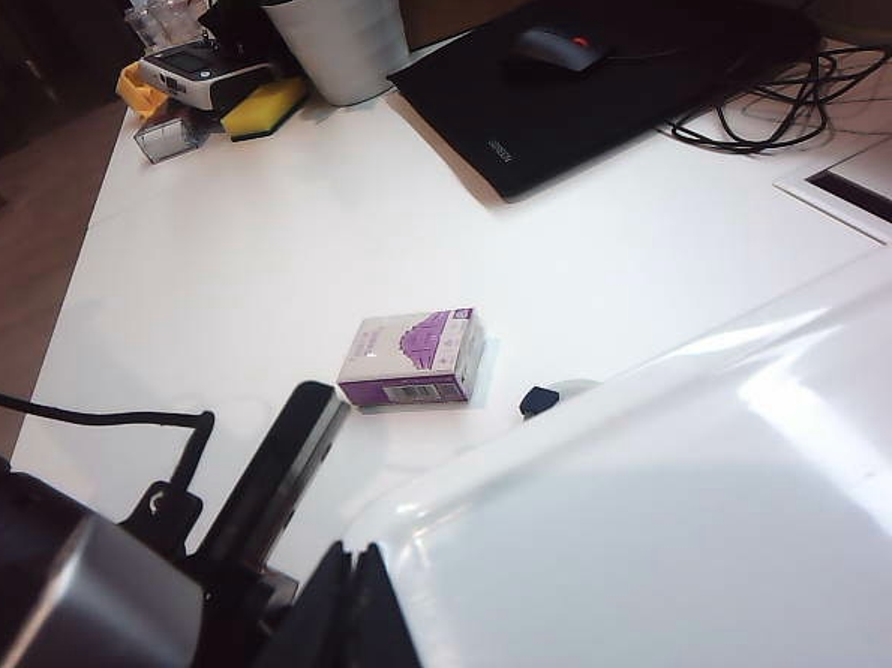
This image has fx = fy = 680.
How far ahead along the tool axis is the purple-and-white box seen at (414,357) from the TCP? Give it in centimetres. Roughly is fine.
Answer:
About 25cm, forward only.
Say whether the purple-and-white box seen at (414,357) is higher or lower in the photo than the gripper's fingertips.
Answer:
The purple-and-white box seen at (414,357) is higher in the photo.
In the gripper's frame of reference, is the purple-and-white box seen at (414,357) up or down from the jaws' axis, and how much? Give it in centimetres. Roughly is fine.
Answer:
Go 14cm down.
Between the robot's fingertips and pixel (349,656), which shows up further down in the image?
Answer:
In the image, pixel (349,656) appears further down.
